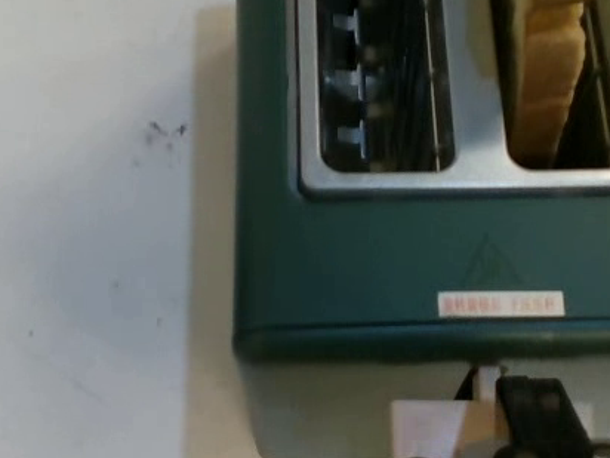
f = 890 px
- the spot at (250, 129) depth from viewpoint: 23.5 centimeters
- spatial distance the spot at (30, 359) to the spot at (317, 454): 12.8 centimeters
- nearest to cam (the spot at (416, 429)|the spot at (317, 454)): The spot at (416, 429)
- distance camera to the spot at (471, 261): 21.6 centimeters
- the spot at (30, 359) farther than the spot at (320, 137) by: 14.2 centimeters
- lens-to-spot at (381, 363) distance: 21.6 centimeters
